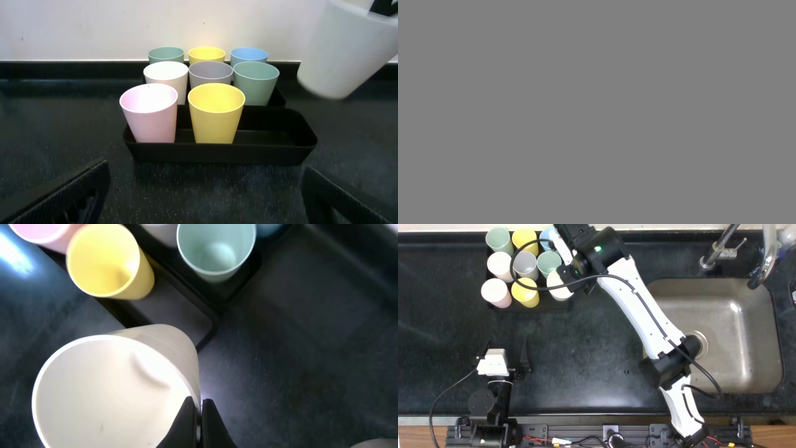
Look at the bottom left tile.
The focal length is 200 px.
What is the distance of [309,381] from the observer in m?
0.268

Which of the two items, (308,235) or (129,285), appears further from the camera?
(308,235)

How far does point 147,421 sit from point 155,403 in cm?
1.7

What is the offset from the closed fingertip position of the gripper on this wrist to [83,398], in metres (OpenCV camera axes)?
(-0.060, -0.003, 0.008)

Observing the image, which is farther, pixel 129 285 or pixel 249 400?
pixel 249 400

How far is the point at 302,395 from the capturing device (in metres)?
0.270

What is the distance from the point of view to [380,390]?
25.9cm

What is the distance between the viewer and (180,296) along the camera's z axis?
0.281m

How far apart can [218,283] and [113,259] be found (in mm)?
137

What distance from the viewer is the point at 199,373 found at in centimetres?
28.3

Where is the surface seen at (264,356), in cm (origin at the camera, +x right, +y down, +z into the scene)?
(8.9, 2.5, 27.4)

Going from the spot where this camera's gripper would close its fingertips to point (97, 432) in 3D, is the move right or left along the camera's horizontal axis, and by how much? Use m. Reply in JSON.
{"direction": "left", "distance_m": 0.051}

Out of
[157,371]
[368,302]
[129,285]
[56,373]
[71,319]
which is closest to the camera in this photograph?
[56,373]

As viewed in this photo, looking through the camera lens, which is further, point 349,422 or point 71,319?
point 71,319

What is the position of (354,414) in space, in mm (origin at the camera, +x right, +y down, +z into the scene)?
(204, 100, 263)

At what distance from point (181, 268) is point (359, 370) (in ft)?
0.890

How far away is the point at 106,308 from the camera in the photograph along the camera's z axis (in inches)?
11.44

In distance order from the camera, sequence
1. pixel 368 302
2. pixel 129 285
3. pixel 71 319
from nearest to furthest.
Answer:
pixel 129 285 < pixel 368 302 < pixel 71 319

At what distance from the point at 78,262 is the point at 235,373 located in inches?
8.87

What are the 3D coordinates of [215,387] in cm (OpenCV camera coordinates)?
(2.3, 6.8, 28.2)

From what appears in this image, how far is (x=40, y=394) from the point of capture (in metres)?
0.086

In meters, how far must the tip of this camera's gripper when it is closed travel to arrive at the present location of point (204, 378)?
0.186

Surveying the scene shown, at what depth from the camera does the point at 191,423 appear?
7.4 centimetres

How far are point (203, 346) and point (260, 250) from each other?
148mm

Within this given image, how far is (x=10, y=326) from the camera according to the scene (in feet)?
1.010

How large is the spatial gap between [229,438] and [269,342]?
225mm

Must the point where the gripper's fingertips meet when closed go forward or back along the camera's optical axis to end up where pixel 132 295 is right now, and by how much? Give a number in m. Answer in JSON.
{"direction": "forward", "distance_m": 0.142}
